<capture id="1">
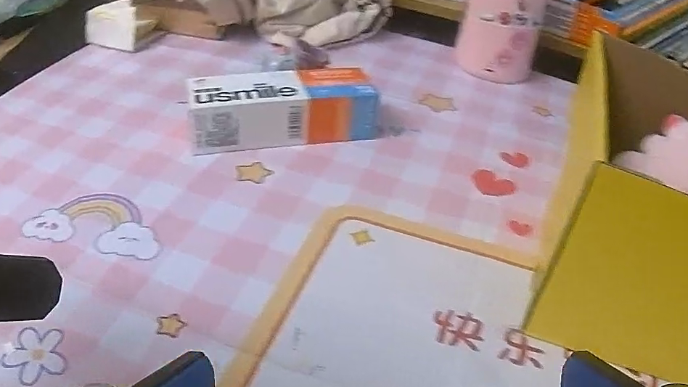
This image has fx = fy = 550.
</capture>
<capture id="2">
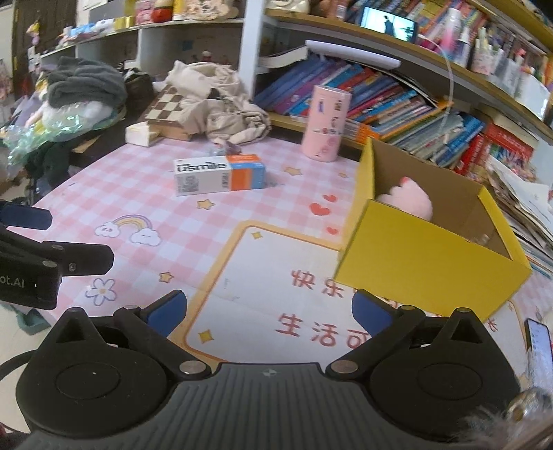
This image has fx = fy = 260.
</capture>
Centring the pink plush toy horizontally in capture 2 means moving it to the left.
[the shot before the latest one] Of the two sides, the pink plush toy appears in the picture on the right.
